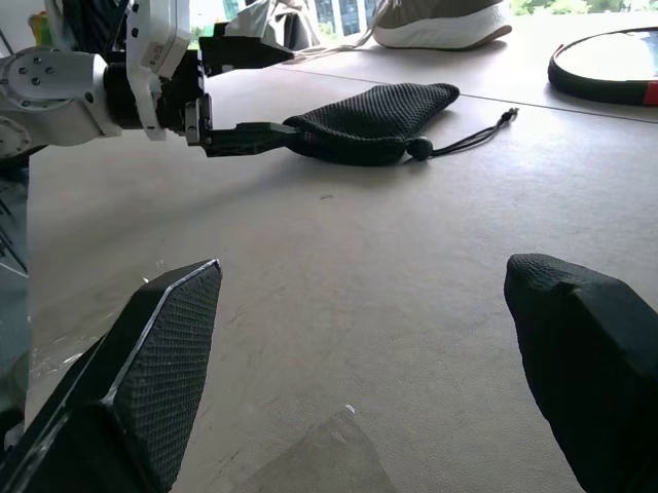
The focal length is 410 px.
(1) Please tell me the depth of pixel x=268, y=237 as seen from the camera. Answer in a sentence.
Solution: Along the camera's viewing axis, pixel x=268, y=237 is 24.6 centimeters out.
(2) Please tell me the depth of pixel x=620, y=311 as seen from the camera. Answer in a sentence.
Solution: Along the camera's viewing axis, pixel x=620, y=311 is 6.4 centimeters out.
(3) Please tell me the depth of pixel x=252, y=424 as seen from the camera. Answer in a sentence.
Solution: Along the camera's viewing axis, pixel x=252, y=424 is 14.4 centimeters out.
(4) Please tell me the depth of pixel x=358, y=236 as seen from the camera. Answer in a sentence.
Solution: Along the camera's viewing axis, pixel x=358, y=236 is 23.0 centimeters out.
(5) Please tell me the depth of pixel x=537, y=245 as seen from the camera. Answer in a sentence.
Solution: Along the camera's viewing axis, pixel x=537, y=245 is 19.2 centimeters out.
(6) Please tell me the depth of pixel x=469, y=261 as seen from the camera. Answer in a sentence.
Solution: Along the camera's viewing axis, pixel x=469, y=261 is 19.3 centimeters out.
